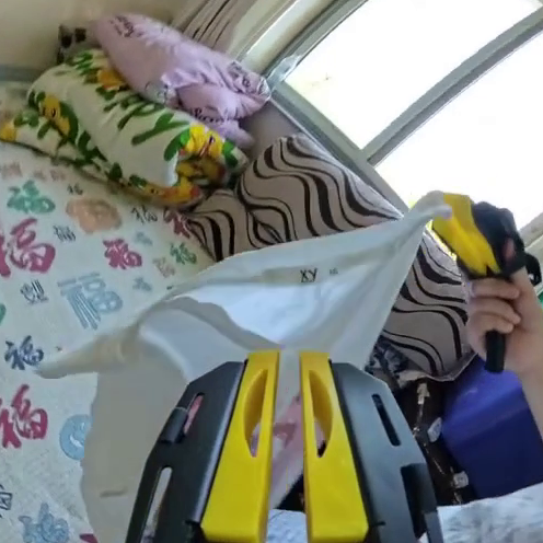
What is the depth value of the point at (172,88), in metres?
Approximately 1.047 metres.
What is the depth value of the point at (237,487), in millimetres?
60 millimetres, roughly.
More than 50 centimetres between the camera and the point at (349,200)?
yes
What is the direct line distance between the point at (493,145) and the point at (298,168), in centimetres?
My estimate is 90.5 centimetres.
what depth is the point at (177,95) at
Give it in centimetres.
Close to 109.0 centimetres.
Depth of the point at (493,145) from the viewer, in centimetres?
Its depth is about 113.8 centimetres.
